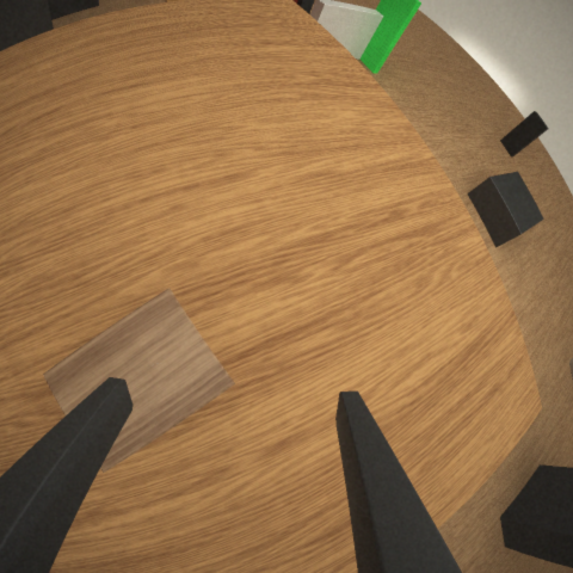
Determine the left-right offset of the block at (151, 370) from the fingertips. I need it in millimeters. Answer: 43 millimeters to the left or so.
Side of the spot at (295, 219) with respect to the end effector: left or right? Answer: Going by the photo, right.
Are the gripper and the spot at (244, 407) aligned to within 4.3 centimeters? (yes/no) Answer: no
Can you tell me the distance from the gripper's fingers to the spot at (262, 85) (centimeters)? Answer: It measures 33.1 centimeters.
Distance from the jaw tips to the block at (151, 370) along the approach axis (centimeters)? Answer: I'd say 3.4 centimeters.
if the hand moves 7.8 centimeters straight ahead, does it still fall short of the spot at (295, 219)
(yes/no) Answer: yes
